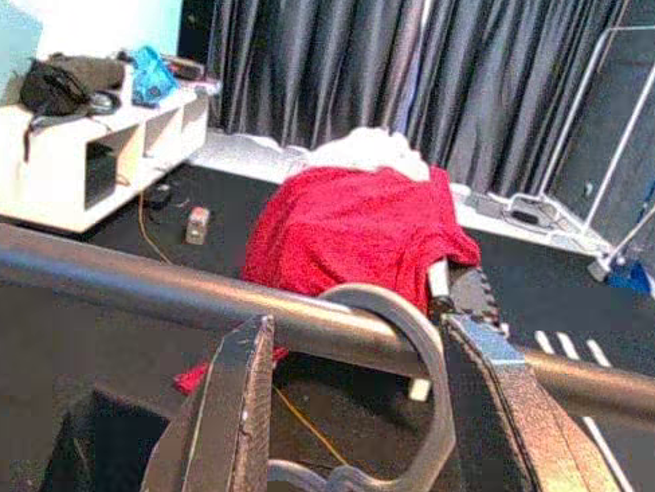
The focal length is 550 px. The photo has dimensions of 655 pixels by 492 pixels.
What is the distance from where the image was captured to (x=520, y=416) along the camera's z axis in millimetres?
77

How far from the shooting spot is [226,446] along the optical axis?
0.237 feet

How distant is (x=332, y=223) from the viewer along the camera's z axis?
1.324 m

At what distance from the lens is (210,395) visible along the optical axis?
8.1cm

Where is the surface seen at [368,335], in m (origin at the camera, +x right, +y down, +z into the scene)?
(0.012, 0.026, 0.158)

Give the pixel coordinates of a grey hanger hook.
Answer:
(438, 407)

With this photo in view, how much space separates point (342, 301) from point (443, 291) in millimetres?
1039

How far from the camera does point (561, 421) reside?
7.7 cm

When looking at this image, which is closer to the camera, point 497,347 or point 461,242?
point 497,347

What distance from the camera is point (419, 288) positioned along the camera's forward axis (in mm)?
1231

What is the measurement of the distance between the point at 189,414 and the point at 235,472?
0.56 inches

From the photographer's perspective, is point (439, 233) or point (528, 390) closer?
point (528, 390)

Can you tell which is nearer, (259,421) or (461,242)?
(259,421)

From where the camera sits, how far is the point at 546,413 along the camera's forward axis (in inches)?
3.06

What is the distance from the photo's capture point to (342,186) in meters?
1.522

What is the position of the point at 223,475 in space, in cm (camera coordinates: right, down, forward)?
(-1.3, 2.9, 6.8)

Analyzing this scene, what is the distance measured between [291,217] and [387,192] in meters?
0.301

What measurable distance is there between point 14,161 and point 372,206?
1.061m
